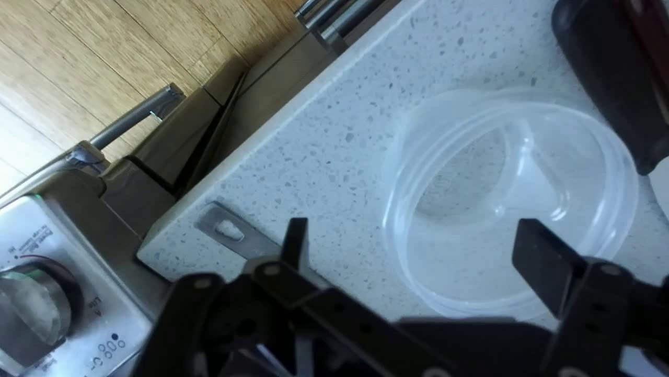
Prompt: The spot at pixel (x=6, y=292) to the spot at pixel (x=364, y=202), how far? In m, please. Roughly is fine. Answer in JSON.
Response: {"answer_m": 0.20}

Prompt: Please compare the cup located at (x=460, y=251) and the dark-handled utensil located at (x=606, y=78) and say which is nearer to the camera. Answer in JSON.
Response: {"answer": "dark-handled utensil"}

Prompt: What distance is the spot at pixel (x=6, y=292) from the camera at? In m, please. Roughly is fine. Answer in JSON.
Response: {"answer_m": 0.20}

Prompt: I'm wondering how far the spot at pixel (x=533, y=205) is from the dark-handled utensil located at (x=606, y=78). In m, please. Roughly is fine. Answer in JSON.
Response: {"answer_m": 0.08}

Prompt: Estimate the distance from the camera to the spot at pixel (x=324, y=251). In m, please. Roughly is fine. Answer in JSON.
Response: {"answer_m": 0.25}

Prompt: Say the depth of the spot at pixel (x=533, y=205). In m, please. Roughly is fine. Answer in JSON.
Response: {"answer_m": 0.23}

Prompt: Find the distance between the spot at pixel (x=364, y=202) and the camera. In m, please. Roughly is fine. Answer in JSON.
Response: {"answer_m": 0.24}

